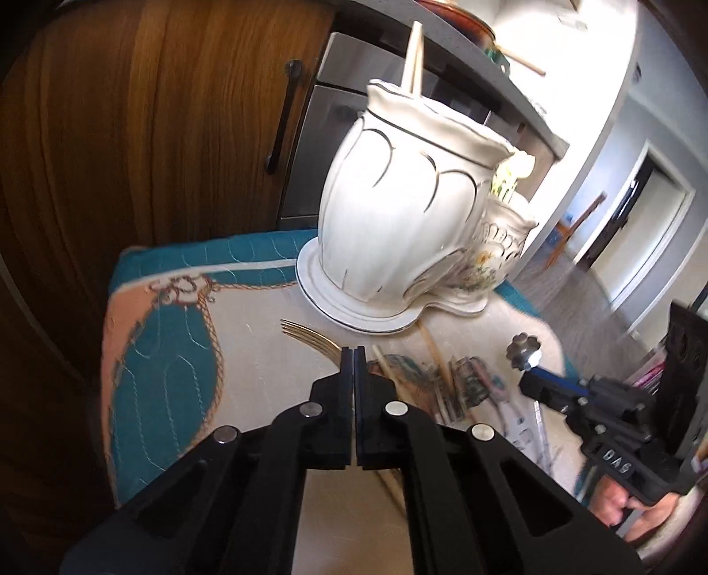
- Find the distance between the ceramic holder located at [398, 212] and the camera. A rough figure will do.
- approximately 118 millimeters
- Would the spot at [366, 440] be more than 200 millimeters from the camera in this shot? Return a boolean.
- false
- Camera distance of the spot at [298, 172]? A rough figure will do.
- approximately 356 millimeters
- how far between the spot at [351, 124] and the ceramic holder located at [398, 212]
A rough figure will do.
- approximately 296 millimeters
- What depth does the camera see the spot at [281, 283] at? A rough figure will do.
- approximately 201 millimeters
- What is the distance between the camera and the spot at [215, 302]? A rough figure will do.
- approximately 167 millimeters
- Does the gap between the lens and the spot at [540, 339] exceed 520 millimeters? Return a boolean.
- false
